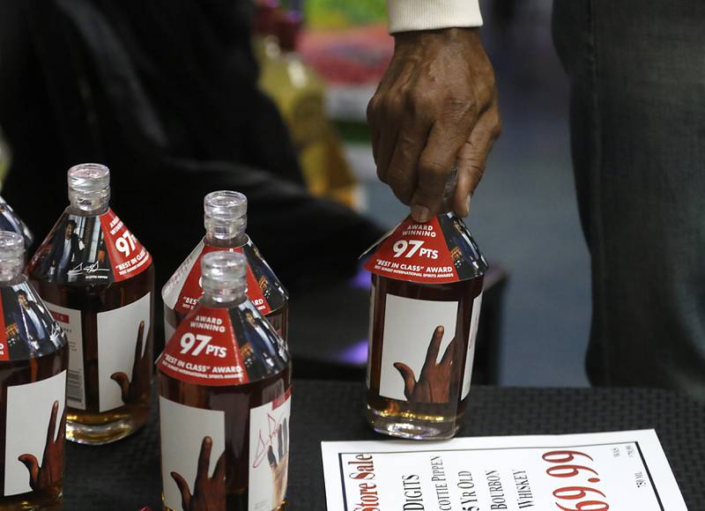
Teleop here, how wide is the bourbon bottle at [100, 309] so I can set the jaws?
7.5cm
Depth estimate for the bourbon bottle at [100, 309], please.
117.5cm
